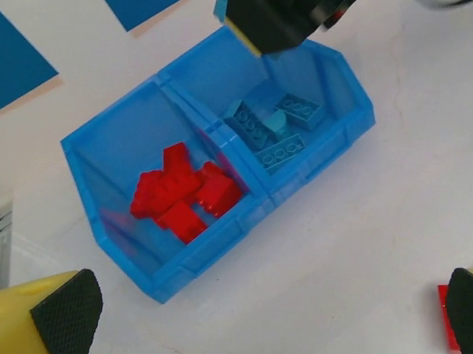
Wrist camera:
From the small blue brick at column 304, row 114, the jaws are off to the left as seen in the photo.
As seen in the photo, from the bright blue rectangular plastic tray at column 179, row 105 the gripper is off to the right.
